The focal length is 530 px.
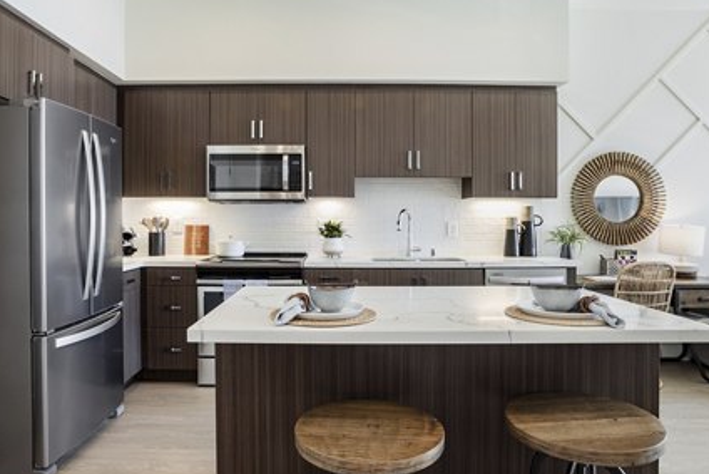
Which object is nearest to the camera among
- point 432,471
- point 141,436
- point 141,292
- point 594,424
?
point 594,424

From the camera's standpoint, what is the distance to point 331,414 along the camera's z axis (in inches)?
61.3

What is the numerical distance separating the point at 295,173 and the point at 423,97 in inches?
46.7

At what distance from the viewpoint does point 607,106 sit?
461 cm

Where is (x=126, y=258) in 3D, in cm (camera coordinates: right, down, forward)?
(-180, 17, 414)

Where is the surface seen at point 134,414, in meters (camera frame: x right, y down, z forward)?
(-1.38, 1.10, 3.35)

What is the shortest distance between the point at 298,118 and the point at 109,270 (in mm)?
1850

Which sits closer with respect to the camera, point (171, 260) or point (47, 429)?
point (47, 429)

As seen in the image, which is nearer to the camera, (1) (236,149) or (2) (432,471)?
(2) (432,471)

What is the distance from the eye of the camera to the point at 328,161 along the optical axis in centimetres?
417

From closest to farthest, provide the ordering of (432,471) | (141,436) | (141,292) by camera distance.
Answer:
(432,471), (141,436), (141,292)

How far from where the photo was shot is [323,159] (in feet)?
13.7

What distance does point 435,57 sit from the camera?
4.03 m

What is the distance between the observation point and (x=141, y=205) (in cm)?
443

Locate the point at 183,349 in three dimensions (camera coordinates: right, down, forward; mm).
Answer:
(-1284, 831, 3984)

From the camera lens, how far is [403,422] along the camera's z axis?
4.97ft

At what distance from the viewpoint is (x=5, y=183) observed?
2.40 m

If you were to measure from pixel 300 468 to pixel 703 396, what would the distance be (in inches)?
129

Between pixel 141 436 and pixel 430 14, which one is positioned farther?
pixel 430 14

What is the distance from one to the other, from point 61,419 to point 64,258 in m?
0.77

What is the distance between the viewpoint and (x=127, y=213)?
444cm

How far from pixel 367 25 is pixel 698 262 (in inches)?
137

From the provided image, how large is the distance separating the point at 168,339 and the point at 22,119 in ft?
6.73
